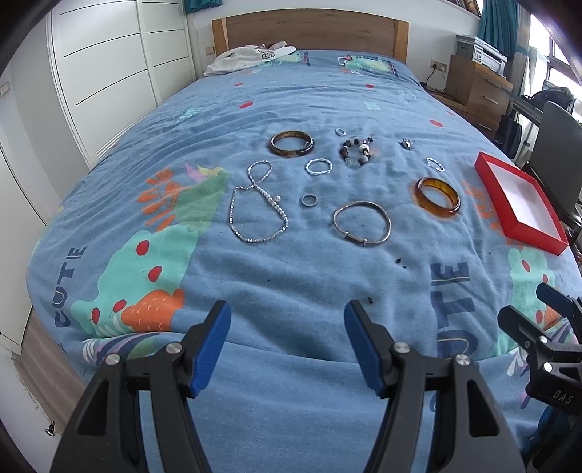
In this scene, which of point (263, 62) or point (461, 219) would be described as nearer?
point (461, 219)

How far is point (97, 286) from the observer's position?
0.703ft

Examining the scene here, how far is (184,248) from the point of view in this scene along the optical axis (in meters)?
0.241

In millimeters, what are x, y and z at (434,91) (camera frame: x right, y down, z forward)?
(1198, -1258, 1205)

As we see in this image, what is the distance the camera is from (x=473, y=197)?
0.269 m

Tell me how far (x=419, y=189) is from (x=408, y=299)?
0.546 ft

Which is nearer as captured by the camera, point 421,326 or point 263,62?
point 421,326

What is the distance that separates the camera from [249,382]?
152mm

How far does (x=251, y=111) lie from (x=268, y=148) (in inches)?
7.69

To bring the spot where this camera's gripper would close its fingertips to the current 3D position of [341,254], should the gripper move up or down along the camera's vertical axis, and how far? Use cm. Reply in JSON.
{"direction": "up", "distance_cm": 2.5}

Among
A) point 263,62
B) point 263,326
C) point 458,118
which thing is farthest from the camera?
point 263,62

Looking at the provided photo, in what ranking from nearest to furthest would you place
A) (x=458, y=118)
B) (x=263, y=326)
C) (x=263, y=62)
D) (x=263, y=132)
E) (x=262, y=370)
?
(x=262, y=370), (x=263, y=326), (x=263, y=132), (x=458, y=118), (x=263, y=62)

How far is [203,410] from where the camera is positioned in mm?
121

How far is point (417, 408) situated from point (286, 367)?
14.1 cm

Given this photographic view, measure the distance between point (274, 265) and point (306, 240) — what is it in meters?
0.046

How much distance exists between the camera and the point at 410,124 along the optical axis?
17.22 inches

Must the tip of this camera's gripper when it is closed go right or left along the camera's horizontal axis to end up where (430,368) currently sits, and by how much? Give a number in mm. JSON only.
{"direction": "right", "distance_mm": 54}

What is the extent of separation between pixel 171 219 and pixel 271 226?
0.461 feet

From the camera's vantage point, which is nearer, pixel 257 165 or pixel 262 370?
pixel 262 370

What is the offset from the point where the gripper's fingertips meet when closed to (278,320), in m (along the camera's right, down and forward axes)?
(-0.008, 0.030, 0.056)

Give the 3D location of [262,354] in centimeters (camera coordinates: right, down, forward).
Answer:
(-2.2, 9.4, 17.4)

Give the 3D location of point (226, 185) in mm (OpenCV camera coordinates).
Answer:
(-87, -84, 300)

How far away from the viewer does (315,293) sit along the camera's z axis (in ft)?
0.658

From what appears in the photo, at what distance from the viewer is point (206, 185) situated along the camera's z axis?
0.305 m

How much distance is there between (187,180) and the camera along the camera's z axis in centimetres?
31.8

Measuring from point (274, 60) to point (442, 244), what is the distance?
1.448 metres

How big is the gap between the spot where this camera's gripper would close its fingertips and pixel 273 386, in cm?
8.1
